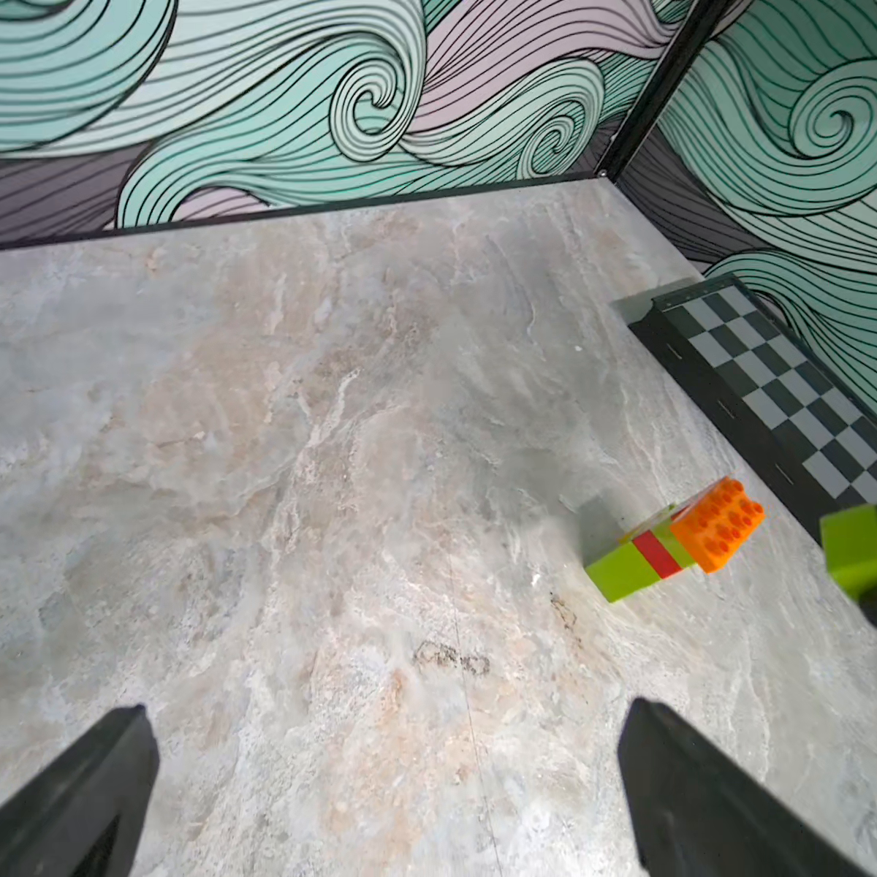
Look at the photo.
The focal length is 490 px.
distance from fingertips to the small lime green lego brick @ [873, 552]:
8.9 inches.
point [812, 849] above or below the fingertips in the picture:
Below.
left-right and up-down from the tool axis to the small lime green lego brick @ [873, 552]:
Right by 7.9 inches and down by 1.5 inches.
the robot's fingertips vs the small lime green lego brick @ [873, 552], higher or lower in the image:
Lower.
